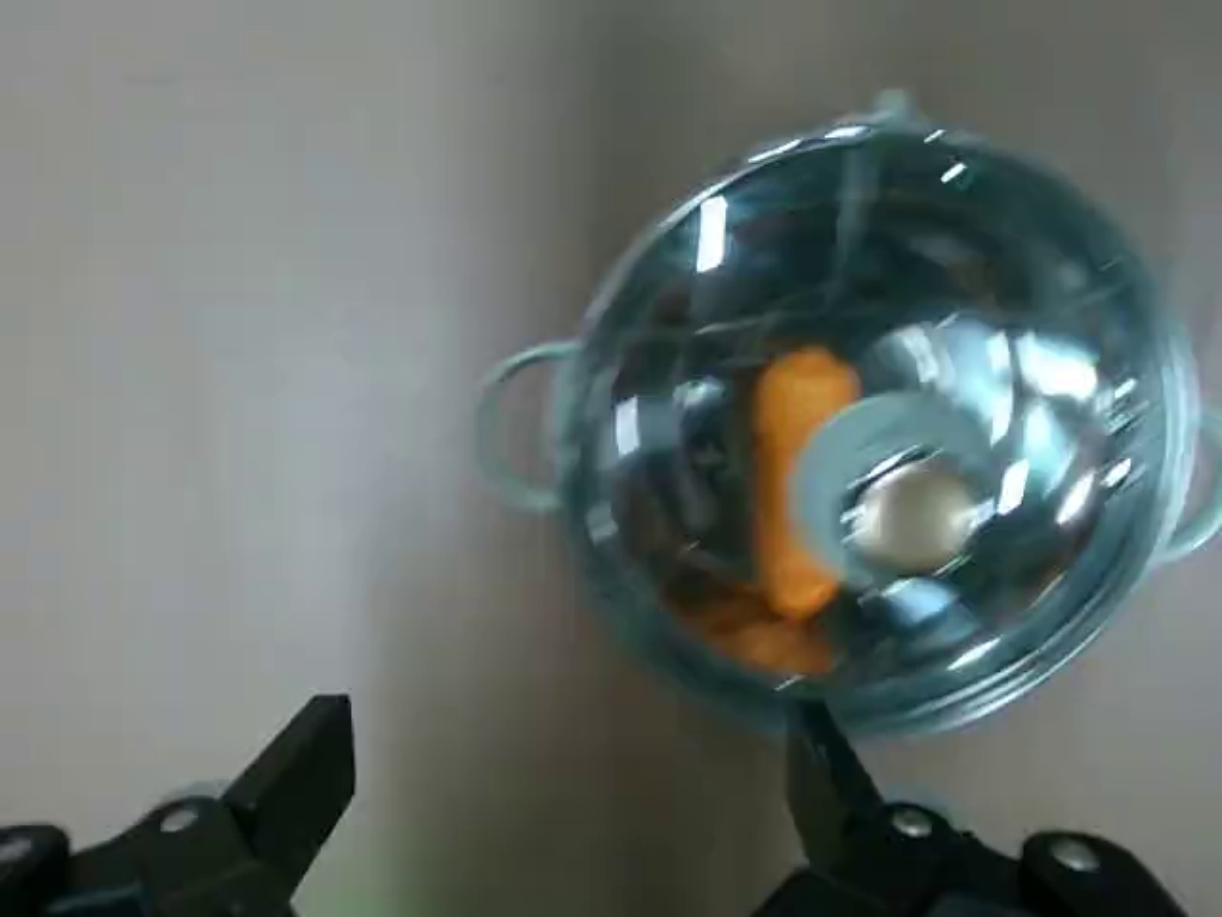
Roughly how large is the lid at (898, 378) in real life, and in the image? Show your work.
Real size ~ 25.2 cm
Edge pixels: (737, 702), (1009, 157)
Apparent size = sqrt((1009 - 737)**2 + (702 - 157)**2) = 609 px
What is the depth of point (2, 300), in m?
0.404
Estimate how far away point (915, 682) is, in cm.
34.1
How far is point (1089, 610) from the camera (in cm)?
32.1
